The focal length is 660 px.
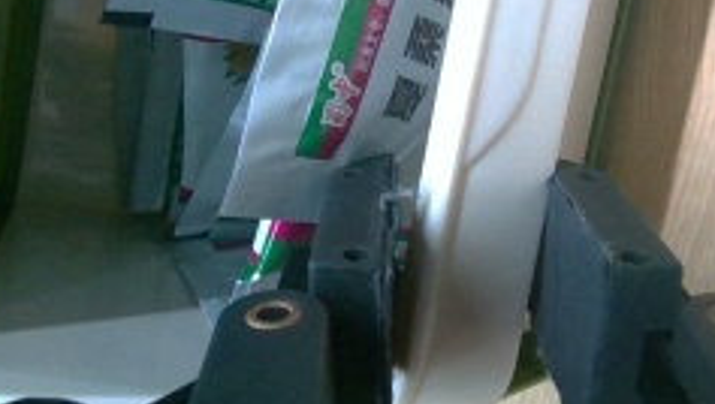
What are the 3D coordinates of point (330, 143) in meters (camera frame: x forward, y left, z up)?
(0.097, 0.004, 0.009)

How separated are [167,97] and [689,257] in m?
0.14

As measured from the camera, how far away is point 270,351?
0.219 ft

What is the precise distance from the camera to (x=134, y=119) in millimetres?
194

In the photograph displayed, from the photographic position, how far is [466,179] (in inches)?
3.43

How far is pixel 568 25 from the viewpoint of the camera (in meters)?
0.09

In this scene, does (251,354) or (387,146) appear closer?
(251,354)

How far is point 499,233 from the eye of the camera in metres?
0.09

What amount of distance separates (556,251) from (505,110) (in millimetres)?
20

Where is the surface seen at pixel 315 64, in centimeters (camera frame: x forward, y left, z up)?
(9.2, 0.6, 1.9)

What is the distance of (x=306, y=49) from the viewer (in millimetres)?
92

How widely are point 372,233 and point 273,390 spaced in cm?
2.6

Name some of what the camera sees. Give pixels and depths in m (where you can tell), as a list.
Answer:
- sachets (369, 25)
- cream tray wall (505, 88): 0.087 m

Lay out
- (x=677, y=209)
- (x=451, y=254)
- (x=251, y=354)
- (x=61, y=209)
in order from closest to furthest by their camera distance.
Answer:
(x=251, y=354) → (x=451, y=254) → (x=677, y=209) → (x=61, y=209)

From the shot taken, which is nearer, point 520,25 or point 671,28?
point 520,25

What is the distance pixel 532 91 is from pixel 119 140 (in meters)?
0.14

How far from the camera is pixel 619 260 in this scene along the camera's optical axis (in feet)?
0.23

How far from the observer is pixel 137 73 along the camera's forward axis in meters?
0.19
